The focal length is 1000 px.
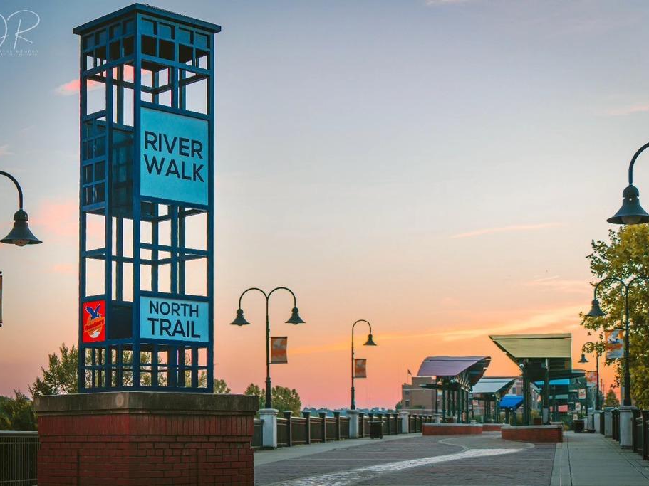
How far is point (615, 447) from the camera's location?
1450 inches

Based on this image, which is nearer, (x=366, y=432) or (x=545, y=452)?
(x=545, y=452)

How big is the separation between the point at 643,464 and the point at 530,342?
2037 centimetres

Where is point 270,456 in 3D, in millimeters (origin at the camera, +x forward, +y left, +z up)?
(31393, 1705, -6729)

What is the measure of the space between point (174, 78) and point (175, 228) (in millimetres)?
1942

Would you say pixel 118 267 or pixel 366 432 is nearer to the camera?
pixel 118 267

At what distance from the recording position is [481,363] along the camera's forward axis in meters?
67.8

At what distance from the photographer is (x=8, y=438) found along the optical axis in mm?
21614

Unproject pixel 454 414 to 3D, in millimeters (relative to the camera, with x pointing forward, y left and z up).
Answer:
(66045, -8603, -11392)

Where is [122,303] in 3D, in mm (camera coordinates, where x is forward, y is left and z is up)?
(12204, 2473, -740)

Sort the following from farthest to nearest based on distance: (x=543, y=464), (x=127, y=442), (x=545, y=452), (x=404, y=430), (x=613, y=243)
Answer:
(x=404, y=430) → (x=613, y=243) → (x=545, y=452) → (x=543, y=464) → (x=127, y=442)

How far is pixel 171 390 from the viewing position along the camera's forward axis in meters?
12.3

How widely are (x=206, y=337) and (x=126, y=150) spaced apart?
2.58 meters

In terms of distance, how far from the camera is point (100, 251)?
1247 cm

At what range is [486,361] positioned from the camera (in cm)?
6777

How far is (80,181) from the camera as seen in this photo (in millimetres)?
12781

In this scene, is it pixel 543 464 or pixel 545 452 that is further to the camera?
pixel 545 452

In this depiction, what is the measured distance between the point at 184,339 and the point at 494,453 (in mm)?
22633

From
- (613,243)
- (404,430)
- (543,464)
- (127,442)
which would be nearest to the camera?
(127,442)

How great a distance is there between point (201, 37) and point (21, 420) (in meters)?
50.4

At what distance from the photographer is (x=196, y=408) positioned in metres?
12.1

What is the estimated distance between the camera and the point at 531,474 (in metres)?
23.3

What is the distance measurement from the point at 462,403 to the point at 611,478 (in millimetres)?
45229
